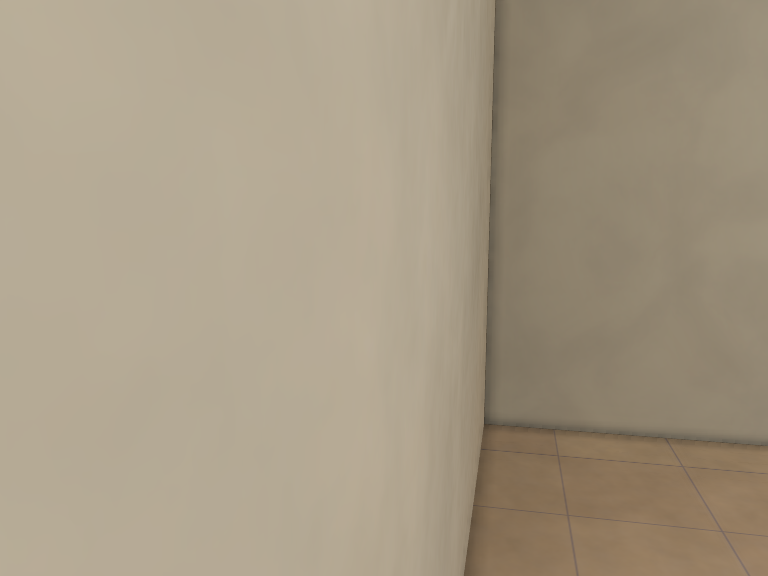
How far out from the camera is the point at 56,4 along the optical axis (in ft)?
0.30

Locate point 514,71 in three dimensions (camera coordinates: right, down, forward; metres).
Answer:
(0.350, -0.581, 1.633)

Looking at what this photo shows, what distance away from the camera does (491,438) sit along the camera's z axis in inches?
66.85

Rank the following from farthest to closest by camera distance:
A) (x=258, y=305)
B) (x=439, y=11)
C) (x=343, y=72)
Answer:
(x=439, y=11)
(x=343, y=72)
(x=258, y=305)

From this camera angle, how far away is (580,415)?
5.702 ft

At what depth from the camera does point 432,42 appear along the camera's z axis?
0.48 meters

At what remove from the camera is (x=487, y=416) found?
1795mm

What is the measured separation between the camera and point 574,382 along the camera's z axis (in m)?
1.73

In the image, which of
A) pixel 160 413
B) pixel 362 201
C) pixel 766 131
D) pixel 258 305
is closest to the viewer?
pixel 160 413

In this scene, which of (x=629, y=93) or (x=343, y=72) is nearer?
(x=343, y=72)

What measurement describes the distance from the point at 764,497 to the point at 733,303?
0.50 meters

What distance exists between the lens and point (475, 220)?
3.585 ft

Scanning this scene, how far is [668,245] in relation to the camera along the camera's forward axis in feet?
5.31

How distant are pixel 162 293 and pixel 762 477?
1.71m

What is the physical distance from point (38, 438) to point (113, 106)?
55 mm

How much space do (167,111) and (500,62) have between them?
165.9 centimetres

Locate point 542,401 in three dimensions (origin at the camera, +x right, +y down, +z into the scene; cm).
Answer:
(45.7, 32.7, 175.4)

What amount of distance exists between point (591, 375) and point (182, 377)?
5.642 ft

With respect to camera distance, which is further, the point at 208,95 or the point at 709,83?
the point at 709,83

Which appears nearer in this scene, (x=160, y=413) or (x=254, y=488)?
(x=160, y=413)

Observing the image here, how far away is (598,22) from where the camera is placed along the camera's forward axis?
1572mm

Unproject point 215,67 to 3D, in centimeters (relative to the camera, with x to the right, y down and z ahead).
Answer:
(-3.8, -5.0, 13.9)

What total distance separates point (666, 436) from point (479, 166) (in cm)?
103.6
